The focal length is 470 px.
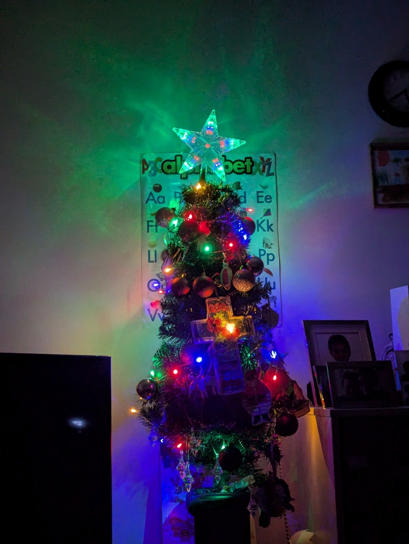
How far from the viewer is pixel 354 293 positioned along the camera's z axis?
7.66 feet

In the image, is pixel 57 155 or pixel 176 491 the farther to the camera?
pixel 57 155

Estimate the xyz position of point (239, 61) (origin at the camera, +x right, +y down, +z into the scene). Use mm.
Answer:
(180, -1090, 2408)

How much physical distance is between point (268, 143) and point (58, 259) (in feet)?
3.97

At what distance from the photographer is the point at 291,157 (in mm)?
2393

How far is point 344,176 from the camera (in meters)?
2.40

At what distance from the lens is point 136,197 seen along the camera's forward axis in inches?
91.6

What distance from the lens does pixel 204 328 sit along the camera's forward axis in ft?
5.73

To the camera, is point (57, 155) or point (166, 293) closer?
point (166, 293)

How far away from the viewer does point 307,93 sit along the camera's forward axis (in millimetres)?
2426

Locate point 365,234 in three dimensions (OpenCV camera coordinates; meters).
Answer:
(0.82, -0.19, 2.38)

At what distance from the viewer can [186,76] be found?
2387 mm

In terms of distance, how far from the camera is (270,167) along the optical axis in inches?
93.4

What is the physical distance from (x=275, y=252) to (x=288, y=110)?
2.47 ft

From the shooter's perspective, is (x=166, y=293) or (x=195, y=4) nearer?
(x=166, y=293)

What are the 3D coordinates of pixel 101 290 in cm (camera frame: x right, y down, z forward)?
(-50, 9, 226)

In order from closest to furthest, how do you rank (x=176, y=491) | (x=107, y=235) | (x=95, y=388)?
(x=95, y=388)
(x=176, y=491)
(x=107, y=235)

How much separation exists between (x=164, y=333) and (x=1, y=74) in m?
1.58

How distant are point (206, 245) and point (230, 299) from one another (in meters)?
0.23

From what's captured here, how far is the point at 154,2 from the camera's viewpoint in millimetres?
2393

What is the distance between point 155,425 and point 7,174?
1424 mm

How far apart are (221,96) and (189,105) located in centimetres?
17

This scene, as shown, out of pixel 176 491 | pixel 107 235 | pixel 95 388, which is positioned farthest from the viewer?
pixel 107 235
